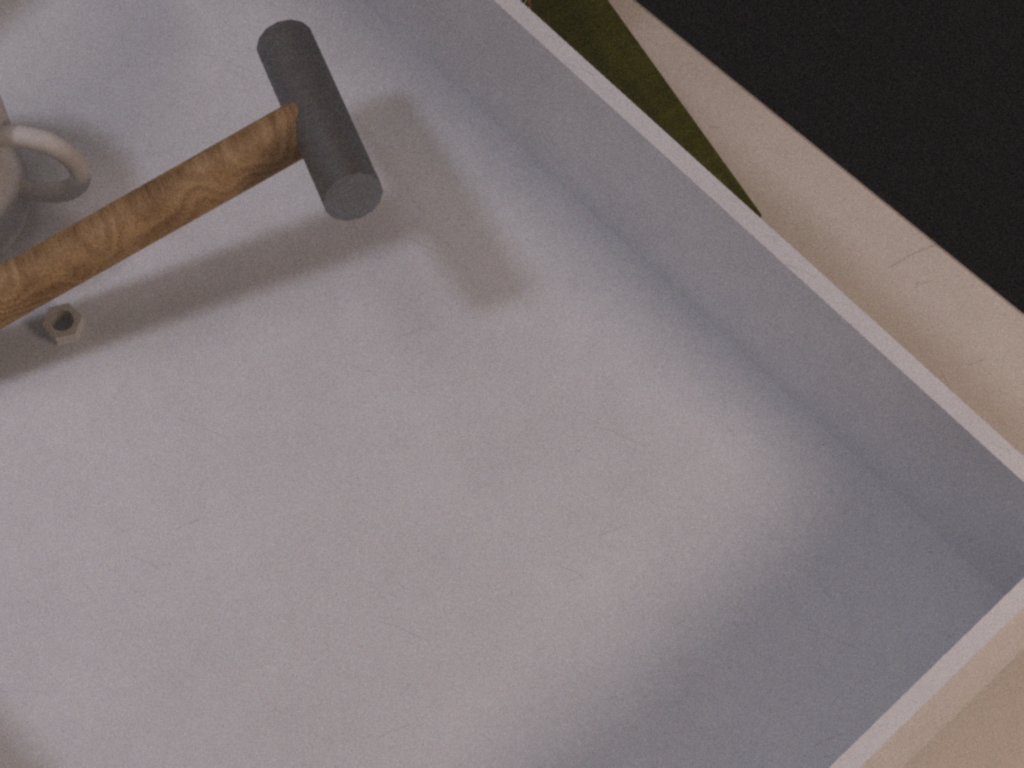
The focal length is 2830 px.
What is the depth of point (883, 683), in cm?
124.2
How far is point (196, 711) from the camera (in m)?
1.239
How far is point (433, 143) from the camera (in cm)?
134.6
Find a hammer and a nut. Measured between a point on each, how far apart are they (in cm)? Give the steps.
Hammer: pixel (214, 178), depth ~ 125.5 cm
Nut: pixel (59, 314), depth ~ 130.7 cm
Difference in the image plane ~ 9.7 cm
Depth difference = 130.7 - 125.5 = 5.2 cm
Straight-line distance = sqrt(difference in the image plane**2 + depth difference**2) = sqrt(9.7**2 + 5.2**2) = 11.0 cm
